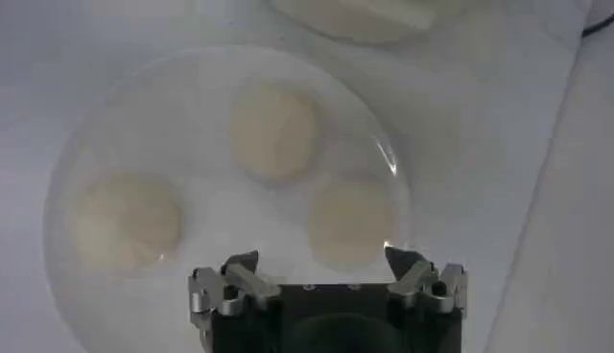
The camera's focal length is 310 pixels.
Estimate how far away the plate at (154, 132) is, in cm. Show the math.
True size ~ 30.5 cm
Edge pixels: (45, 256), (381, 130)
Apparent size = sqrt((381 - 45)**2 + (256 - 130)**2) = 359 px
Depth = focal length * true size / apparent size = 310 * 30.5 / 359 = 26.3 cm
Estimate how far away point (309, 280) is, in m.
0.302
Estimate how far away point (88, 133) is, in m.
0.250
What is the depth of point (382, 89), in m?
0.314
